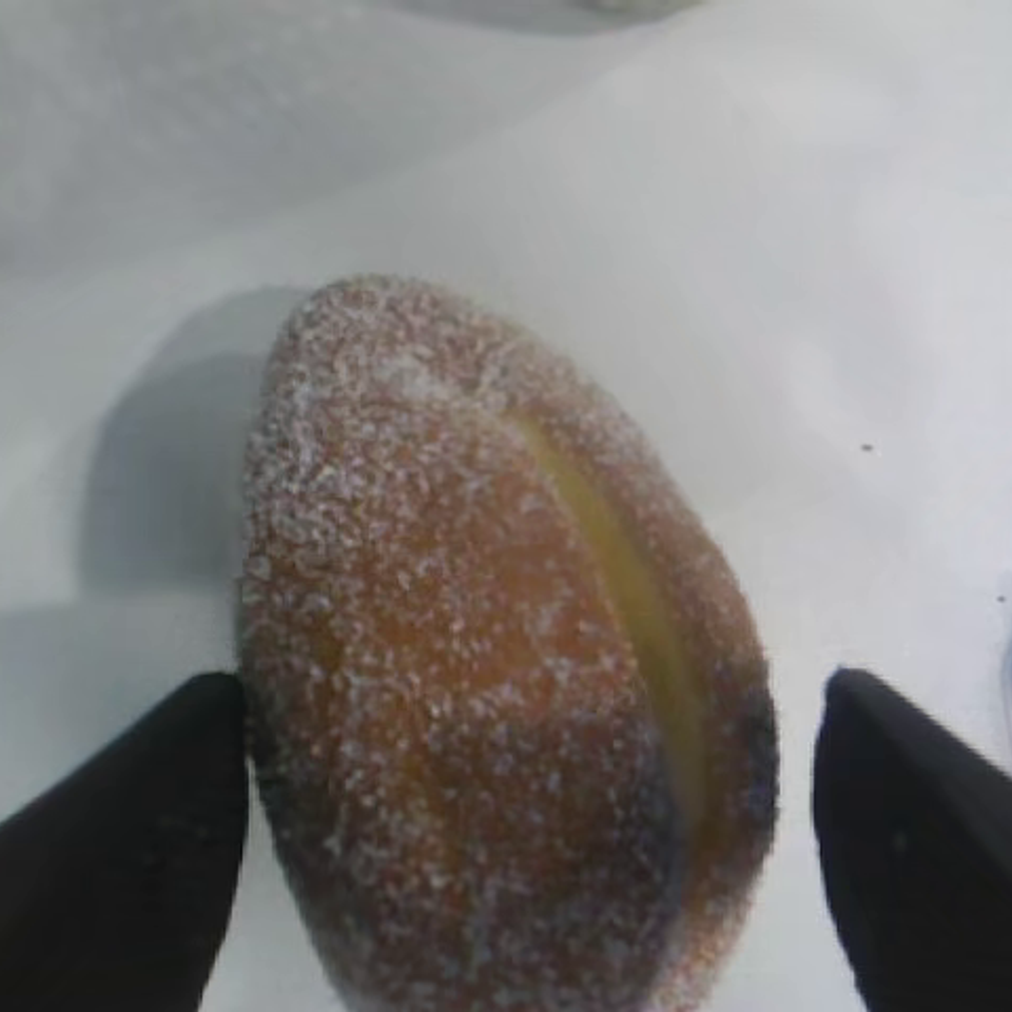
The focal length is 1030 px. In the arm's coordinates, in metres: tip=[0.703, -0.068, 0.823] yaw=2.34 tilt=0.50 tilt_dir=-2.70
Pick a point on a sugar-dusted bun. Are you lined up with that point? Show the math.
Sugar-dusted bun: at (494, 675)
Spot straight below the gripper: (533, 745)
Offset right in the image ≈ -0.009 m
Offset up in the image ≈ 0.010 m
Image right, in the arm's axes = (cos(yaw), sin(yaw)) = (cos(2.34), sin(2.34)) = (-0.696, 0.718)
Image up, in the arm's axes = (-sin(yaw), cos(yaw)) = (-0.718, -0.696)
Move = offset right × image right + offset up × image up = -0.009 × (-0.696, 0.718) + 0.010 × (-0.718, -0.696) = (-0.001, -0.013) m
New position = tip + move = (0.703, -0.068) + (-0.001, -0.013) = (0.702, -0.081) m
Length of the move = √((-0.001)² + (-0.013)²) = 0.013 m
Lined up (within 0.02 m)? 0.013 < 0.02, so yes
